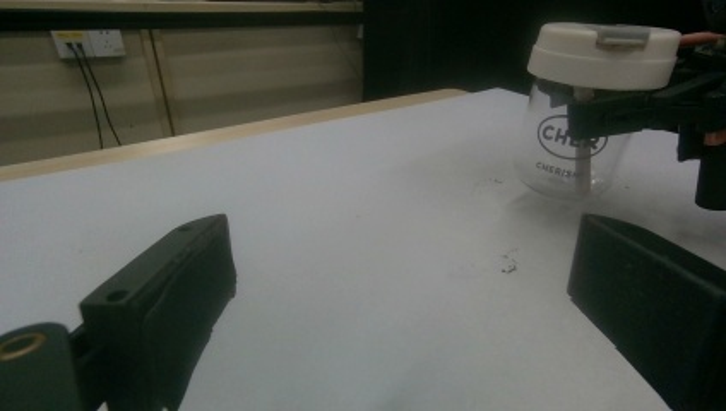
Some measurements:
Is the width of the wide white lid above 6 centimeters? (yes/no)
no

